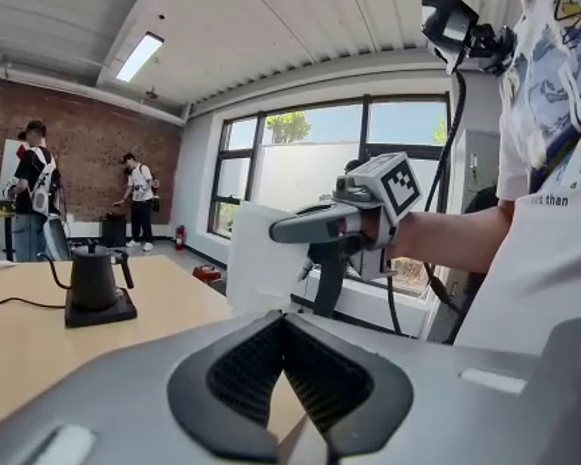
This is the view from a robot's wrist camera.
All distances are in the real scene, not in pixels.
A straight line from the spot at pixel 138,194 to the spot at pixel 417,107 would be 13.9 feet long.
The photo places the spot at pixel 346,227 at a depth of 0.7 feet.
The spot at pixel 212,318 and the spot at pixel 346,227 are 1.7 feet apart.
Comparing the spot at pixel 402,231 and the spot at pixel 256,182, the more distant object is the spot at pixel 256,182.
